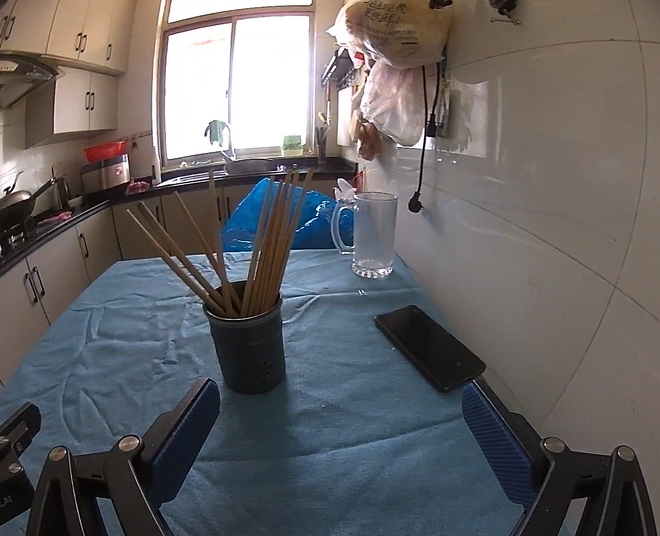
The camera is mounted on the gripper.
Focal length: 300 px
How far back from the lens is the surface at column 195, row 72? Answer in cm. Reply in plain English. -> 167.6 cm.
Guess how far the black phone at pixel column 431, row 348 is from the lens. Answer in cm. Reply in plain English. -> Estimated at 35.4 cm.
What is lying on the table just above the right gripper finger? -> A black smartphone
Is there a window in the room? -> Yes, there is a bright window at the back of the kitchen.
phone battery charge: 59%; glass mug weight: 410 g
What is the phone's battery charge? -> The phone's battery charge is 59%.
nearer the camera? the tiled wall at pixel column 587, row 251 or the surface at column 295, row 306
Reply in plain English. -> The closer one is the tiled wall at pixel column 587, row 251.
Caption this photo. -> A robot gripper faces a kitchen table holding a cup of chopsticks, a phone and a glass mug.
